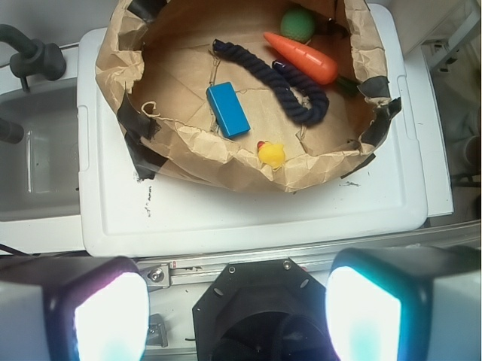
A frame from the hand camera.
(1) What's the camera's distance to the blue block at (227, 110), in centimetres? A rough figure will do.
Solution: 29 cm
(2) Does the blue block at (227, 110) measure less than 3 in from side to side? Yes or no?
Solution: Yes
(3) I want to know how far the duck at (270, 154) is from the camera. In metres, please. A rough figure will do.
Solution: 0.28 m
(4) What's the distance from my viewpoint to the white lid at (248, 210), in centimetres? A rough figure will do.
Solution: 30 cm
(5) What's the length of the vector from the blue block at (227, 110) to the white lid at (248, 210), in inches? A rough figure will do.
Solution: 5 in
